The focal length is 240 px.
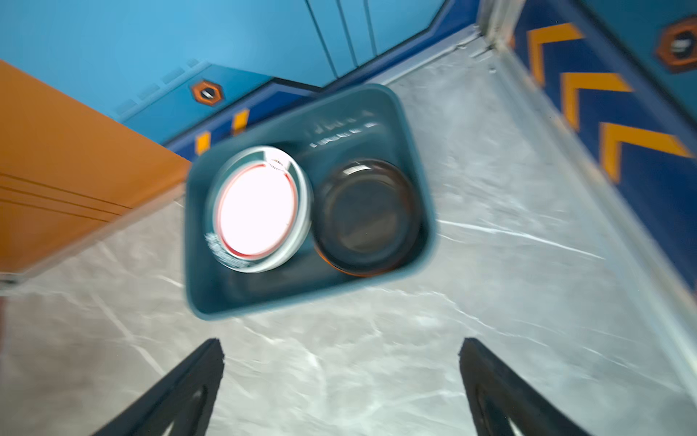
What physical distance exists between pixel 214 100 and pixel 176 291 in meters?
0.317

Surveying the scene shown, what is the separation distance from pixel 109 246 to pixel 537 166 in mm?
782

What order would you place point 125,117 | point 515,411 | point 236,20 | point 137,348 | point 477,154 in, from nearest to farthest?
1. point 515,411
2. point 236,20
3. point 477,154
4. point 125,117
5. point 137,348

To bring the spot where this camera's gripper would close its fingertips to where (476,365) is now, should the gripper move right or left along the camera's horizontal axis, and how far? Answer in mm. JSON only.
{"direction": "right", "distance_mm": 48}

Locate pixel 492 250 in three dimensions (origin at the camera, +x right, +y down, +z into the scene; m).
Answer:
(0.194, 0.047, 0.312)

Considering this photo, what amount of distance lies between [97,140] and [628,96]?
71.0 cm

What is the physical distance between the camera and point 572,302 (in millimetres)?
277

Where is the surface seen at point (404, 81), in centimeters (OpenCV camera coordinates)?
(10.6, -20.1, 40.5)

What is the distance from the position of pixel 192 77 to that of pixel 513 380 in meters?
0.439

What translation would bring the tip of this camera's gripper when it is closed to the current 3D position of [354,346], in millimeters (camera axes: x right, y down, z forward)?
(21, 122, 239)

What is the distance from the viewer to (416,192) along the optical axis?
1.017 ft

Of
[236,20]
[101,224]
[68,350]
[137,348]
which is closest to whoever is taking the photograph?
[236,20]

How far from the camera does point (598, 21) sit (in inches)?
10.80

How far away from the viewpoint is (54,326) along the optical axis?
0.512 meters

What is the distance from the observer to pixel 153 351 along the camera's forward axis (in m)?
0.425

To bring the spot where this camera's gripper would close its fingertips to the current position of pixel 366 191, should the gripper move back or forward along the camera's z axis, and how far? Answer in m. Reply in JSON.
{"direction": "forward", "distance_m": 0.252}

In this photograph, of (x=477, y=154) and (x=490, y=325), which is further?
(x=477, y=154)

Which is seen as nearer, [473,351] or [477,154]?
[473,351]

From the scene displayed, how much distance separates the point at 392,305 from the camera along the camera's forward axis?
33.2 cm

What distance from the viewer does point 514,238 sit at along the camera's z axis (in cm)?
30.7

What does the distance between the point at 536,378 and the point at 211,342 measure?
34.5 centimetres

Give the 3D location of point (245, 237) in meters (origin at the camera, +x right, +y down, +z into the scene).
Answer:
(-0.152, 0.039, 0.391)

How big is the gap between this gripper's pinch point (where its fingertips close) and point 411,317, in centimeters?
25.9

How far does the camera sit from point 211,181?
1.381ft

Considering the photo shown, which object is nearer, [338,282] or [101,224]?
[338,282]

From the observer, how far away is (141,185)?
49.9cm

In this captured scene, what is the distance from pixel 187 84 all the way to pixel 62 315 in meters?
0.544
